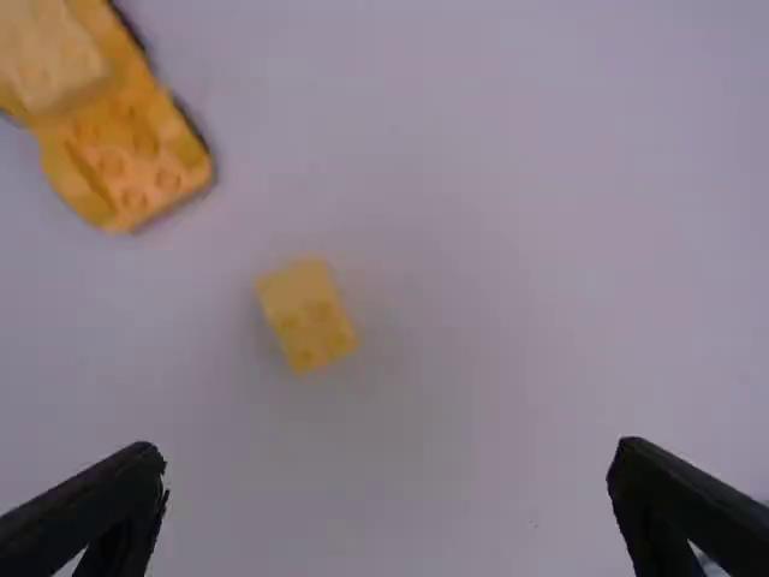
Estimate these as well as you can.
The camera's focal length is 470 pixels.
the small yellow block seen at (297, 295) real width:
1.2 inches
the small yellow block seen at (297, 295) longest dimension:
1.9 inches
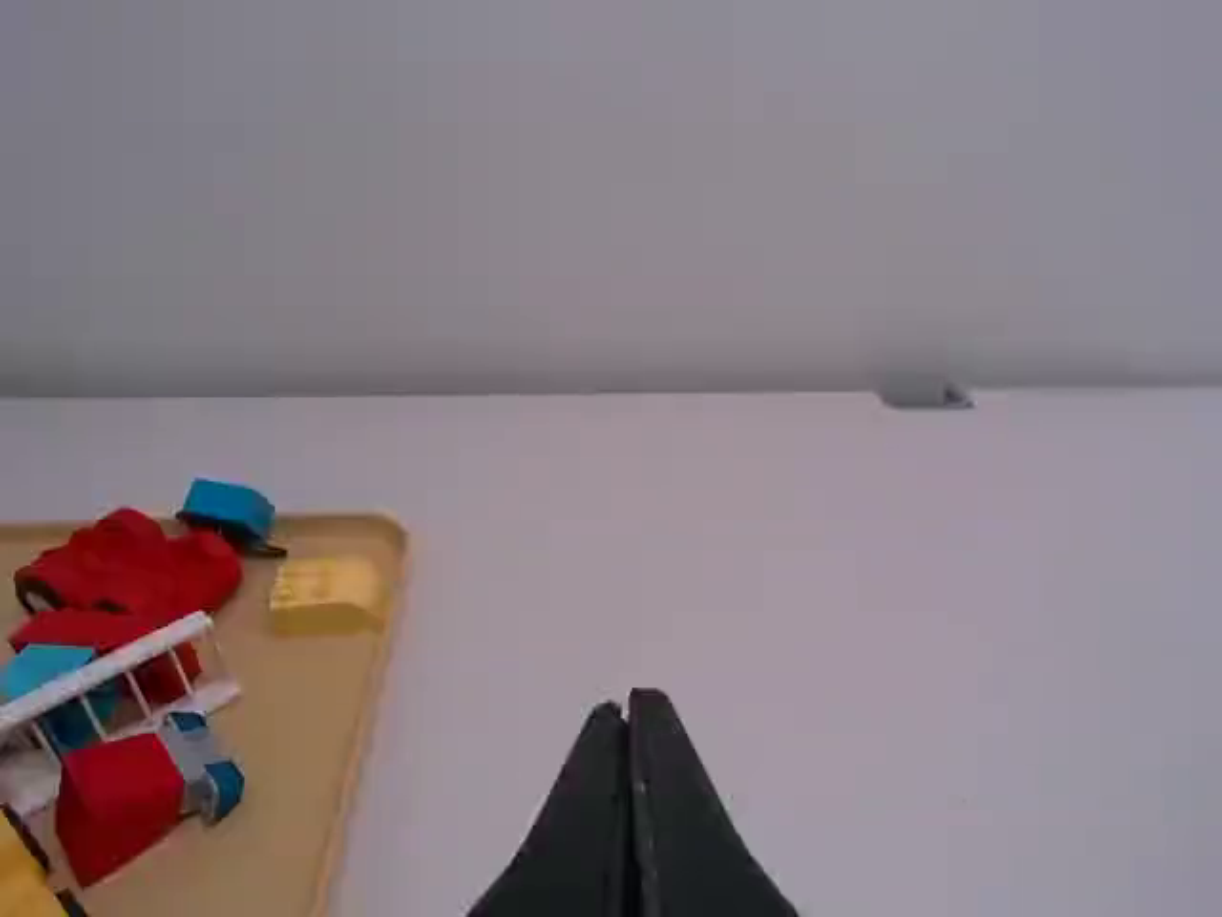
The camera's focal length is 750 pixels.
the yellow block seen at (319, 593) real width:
2.0 inches
